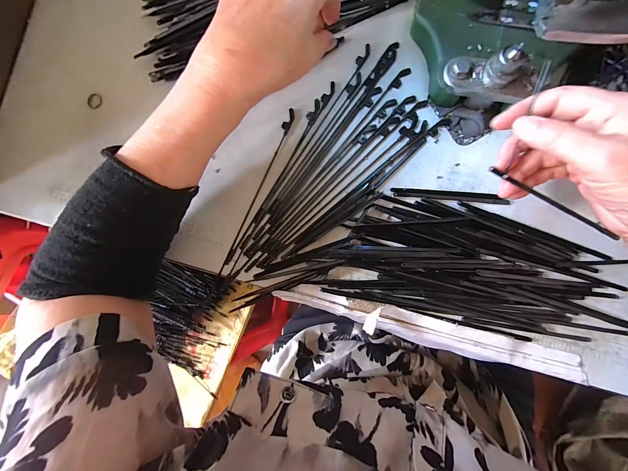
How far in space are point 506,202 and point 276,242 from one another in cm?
21.2

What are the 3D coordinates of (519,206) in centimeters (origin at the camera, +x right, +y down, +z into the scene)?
(18.1, -2.5, 24.5)

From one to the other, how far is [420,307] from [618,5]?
228mm

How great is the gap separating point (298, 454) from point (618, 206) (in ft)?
0.83

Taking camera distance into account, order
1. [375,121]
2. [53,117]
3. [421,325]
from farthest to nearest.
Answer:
[53,117] → [375,121] → [421,325]

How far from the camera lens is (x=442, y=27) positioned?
24.6 cm

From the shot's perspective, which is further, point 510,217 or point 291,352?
point 291,352

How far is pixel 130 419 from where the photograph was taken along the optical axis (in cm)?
15.6

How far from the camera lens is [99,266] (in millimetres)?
197

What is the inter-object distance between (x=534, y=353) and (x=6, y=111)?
0.60 metres

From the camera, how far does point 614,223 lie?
0.19 meters

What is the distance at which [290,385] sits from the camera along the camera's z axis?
0.23m

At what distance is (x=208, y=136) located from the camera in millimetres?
204

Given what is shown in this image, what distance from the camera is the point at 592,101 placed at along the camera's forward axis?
179 mm

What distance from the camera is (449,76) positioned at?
0.23 meters

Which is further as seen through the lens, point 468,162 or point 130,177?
point 468,162

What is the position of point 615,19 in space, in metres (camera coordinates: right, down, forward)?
(0.172, -0.123, 0.159)

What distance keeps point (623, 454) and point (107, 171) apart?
734 mm

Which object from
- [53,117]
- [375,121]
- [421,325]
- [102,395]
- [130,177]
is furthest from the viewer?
[53,117]

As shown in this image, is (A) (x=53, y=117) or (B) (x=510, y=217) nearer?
(B) (x=510, y=217)

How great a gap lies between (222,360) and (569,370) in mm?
458

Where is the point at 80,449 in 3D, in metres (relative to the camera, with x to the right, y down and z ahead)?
(-0.114, 0.105, 0.136)

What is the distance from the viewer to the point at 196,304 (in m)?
0.46
